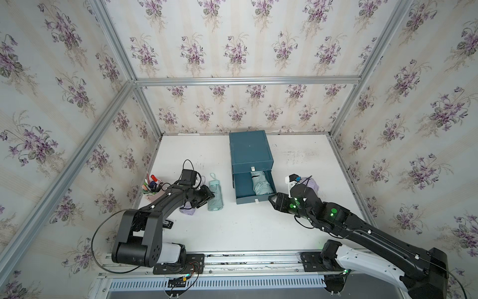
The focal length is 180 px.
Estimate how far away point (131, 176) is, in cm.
97.2
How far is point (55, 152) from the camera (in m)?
0.573
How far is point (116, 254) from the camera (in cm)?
42.4
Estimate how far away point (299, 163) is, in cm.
108.7
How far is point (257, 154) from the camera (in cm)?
83.6
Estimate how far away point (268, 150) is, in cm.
85.0
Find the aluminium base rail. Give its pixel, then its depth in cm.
(260, 263), 76.1 cm
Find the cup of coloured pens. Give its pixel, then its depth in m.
(150, 183), 0.878 m
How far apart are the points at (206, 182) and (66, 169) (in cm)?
56.5
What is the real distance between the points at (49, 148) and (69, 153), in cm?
6.9
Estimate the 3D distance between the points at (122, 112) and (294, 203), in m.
0.896
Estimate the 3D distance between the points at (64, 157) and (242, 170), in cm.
63.8
